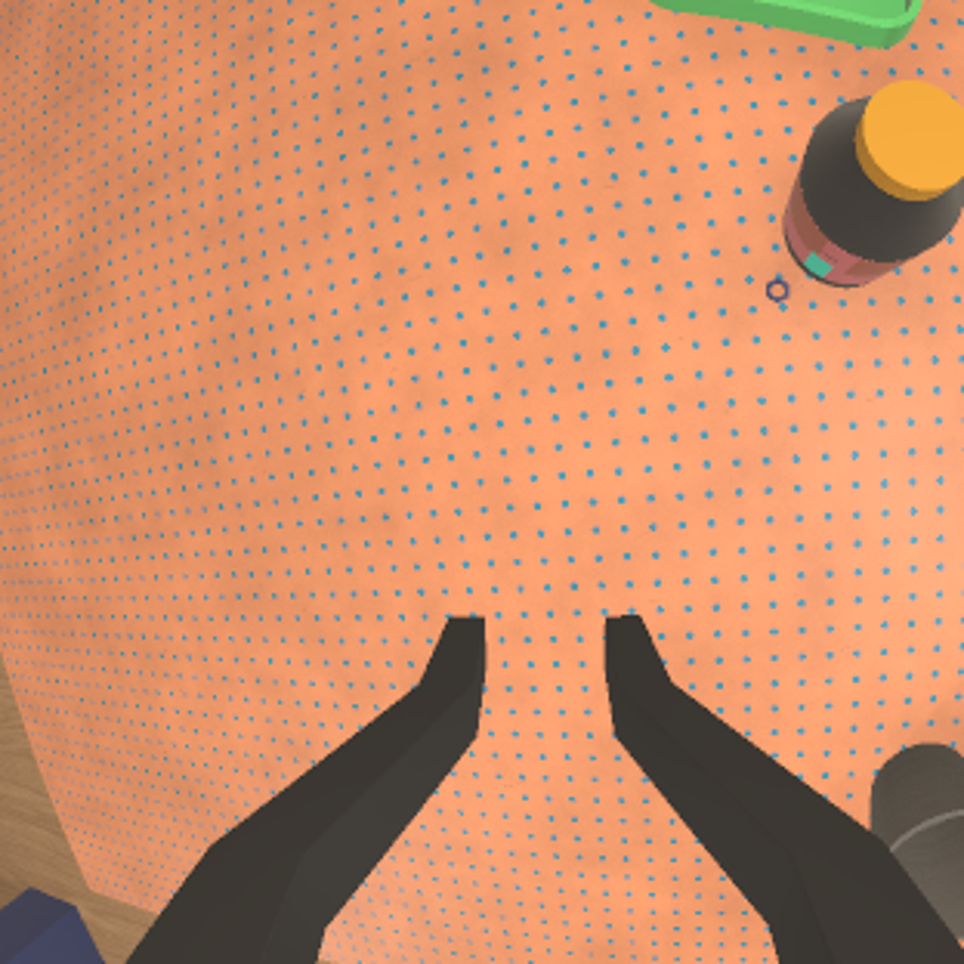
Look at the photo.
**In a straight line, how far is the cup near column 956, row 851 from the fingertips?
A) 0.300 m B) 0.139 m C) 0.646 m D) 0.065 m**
A

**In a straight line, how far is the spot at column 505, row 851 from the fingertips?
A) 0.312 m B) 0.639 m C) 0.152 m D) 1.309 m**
A

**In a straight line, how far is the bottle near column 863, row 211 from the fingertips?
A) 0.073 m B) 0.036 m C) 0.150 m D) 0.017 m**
C

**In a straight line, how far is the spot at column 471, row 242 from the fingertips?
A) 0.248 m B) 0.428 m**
A

